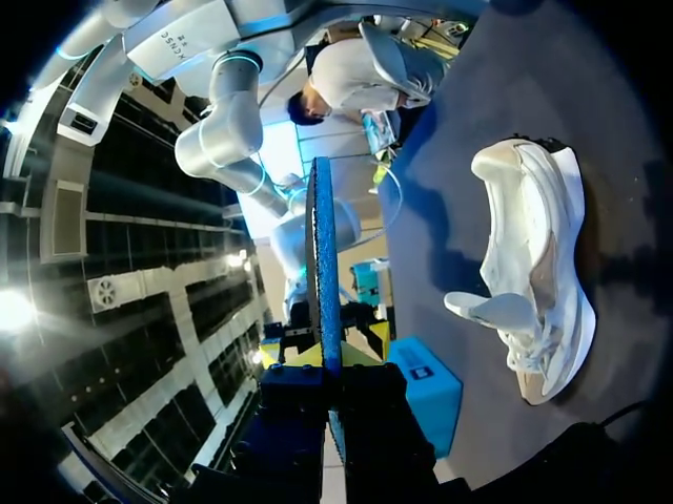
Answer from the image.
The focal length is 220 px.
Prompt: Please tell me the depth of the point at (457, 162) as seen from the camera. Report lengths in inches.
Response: That's 13.6 inches.

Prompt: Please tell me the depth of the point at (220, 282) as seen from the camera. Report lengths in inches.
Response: That's 207.1 inches.

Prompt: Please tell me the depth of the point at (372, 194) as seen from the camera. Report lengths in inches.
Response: That's 85.7 inches.

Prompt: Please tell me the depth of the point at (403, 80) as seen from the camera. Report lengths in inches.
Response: That's 25.1 inches.

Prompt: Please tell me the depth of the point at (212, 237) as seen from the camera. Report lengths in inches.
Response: That's 204.2 inches.

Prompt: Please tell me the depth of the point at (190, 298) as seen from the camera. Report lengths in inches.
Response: That's 162.9 inches.

